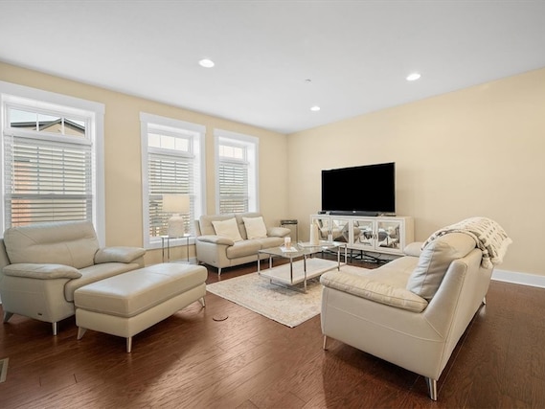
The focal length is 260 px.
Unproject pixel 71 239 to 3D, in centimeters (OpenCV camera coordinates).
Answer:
(-230, 41, 305)

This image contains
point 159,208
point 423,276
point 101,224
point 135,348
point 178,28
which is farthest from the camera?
point 159,208

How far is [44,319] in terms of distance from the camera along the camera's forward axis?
231 cm

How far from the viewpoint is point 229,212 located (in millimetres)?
5479

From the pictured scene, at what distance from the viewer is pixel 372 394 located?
151 centimetres

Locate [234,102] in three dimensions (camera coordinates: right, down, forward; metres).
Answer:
(-0.62, -1.69, 4.28)

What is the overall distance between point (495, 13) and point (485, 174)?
84.6 inches

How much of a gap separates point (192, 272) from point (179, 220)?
1.56 m

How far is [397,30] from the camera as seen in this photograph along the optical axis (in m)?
2.44

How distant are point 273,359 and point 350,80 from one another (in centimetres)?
345

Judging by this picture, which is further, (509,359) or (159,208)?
(159,208)

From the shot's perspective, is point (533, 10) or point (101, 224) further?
point (101, 224)

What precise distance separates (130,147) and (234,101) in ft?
5.78

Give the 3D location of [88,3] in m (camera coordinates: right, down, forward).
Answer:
(-1.50, -1.64, 2.17)

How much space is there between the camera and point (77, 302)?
219 centimetres

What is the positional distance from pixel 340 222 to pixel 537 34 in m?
3.39

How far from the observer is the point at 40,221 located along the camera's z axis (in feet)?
11.2

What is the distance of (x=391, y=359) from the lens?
1.60 metres

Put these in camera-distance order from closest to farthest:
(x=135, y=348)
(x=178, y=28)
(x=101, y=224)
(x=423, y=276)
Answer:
(x=423, y=276), (x=135, y=348), (x=178, y=28), (x=101, y=224)

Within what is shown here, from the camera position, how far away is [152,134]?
4.45 meters

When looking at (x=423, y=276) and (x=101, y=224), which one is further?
(x=101, y=224)

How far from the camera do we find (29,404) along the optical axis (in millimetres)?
1528

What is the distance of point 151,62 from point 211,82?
0.77m
